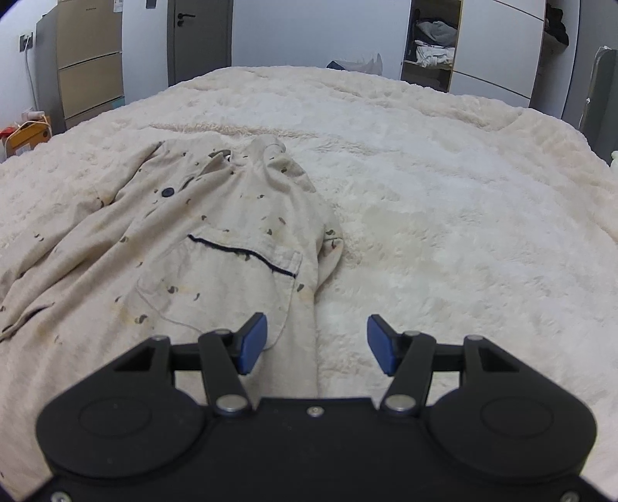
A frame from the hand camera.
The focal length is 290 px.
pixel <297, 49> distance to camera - 1959 mm
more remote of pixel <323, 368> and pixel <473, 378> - Pixel <323, 368>
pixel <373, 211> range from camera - 328 mm
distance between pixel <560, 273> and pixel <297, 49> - 2495 mm
